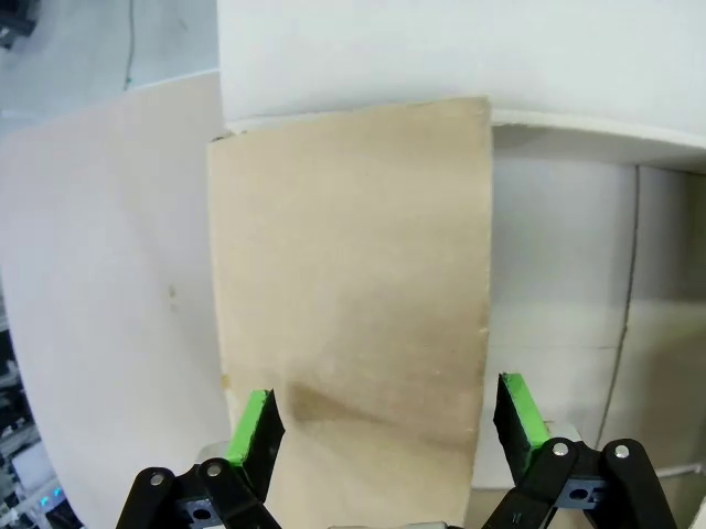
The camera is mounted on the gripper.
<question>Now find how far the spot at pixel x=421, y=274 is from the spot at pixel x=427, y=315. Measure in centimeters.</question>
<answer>1.2 cm</answer>
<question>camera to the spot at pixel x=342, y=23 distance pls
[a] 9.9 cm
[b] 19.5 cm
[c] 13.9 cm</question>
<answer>c</answer>
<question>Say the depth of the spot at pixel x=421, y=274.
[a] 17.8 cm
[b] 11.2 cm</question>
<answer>b</answer>
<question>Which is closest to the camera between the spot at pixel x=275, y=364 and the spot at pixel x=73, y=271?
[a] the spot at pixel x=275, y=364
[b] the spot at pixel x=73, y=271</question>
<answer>a</answer>
